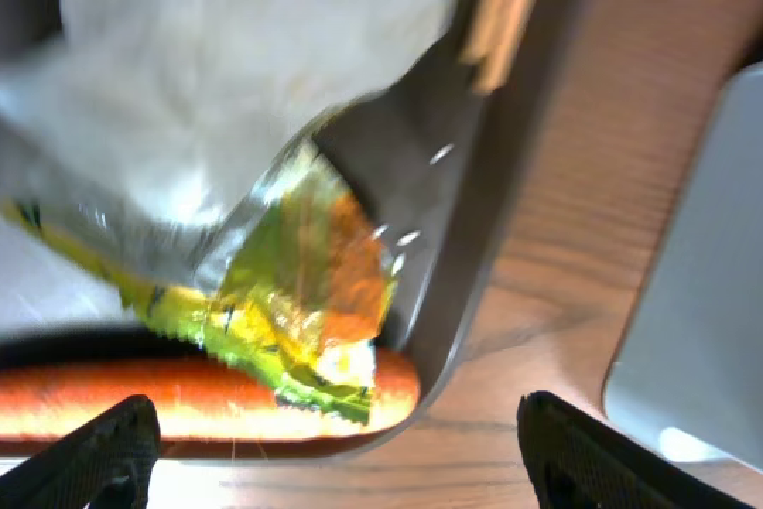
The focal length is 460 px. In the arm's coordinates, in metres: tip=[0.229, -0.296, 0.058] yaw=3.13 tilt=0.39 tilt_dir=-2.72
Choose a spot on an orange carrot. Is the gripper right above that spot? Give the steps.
Orange carrot: at (30, 403)
Where the gripper would land: (300, 355)
Error right in the picture ≈ -0.067 m
Error up in the picture ≈ -0.012 m
Picture right, in the arm's axes = (cos(yaw), sin(yaw)) = (cos(3.13), sin(3.13)) = (-1.000, 0.012)
Picture up, in the arm's axes = (-sin(yaw), cos(yaw)) = (-0.012, -1.000)
Move = error right · picture right + error up · picture up = -0.067 · (-1.000, 0.012) + (-0.012) · (-0.012, -1.000) = (0.067, 0.011) m
Target = tip + move = (0.229, -0.296) + (0.067, 0.011) = (0.296, -0.285) m
Length of the move = √(0.067² + 0.011²) = 0.068 m
Lined up (within 0.02 m)? 0.068 ≥ 0.02, so no
